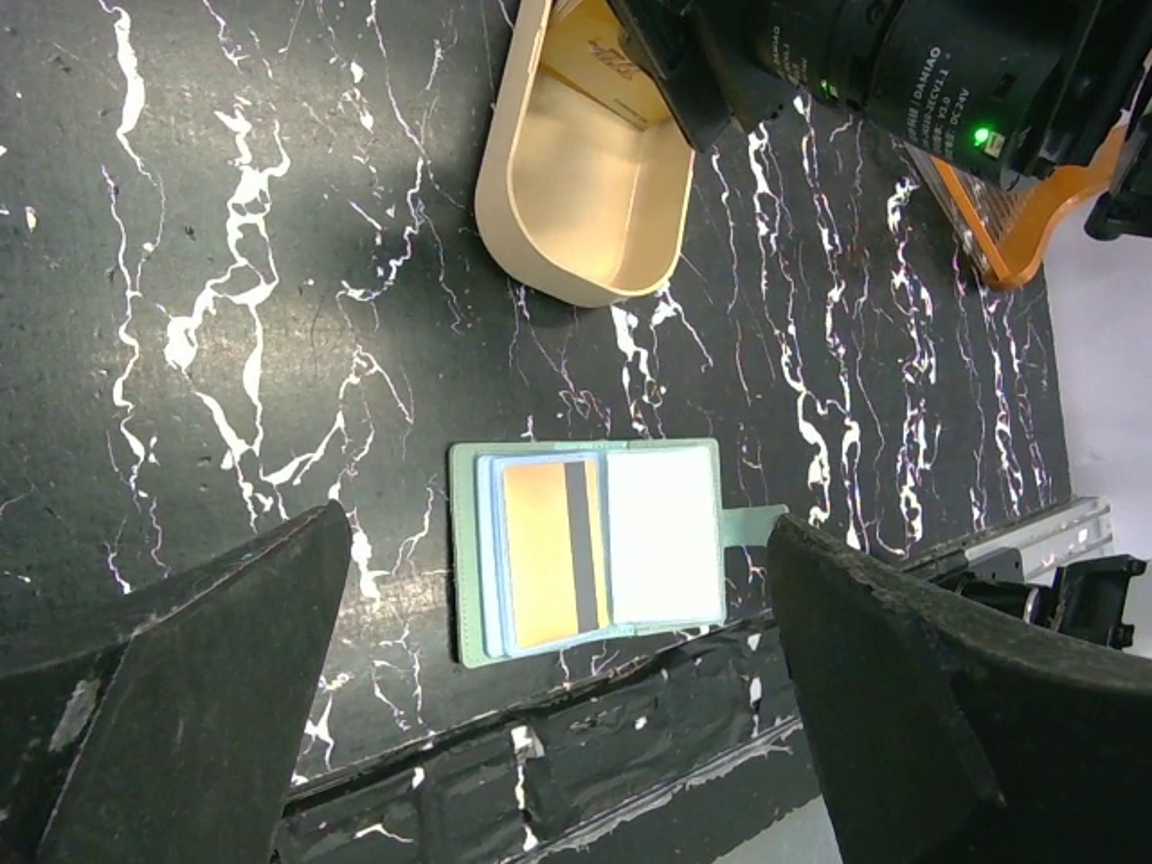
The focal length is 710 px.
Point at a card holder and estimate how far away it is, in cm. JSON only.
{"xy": [472, 560], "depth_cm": 33.0}
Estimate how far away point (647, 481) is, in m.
0.379
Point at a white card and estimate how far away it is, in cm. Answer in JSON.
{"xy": [665, 537], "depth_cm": 38.1}
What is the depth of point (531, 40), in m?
0.323
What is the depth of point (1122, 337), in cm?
67.5
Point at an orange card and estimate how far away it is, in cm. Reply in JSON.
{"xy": [537, 549], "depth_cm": 34.2}
